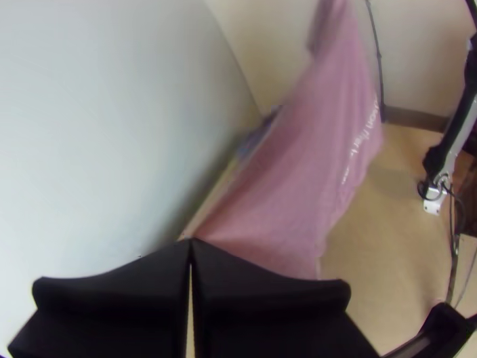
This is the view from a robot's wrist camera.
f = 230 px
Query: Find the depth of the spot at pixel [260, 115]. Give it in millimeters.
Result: 1335
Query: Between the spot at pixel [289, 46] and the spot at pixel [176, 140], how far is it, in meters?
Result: 0.721
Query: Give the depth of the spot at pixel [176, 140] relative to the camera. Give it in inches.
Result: 33.8
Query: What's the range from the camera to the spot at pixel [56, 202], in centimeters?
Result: 52.1
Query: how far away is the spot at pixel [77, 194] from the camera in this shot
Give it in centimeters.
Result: 57.5
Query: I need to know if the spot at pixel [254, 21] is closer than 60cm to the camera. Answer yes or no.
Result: no
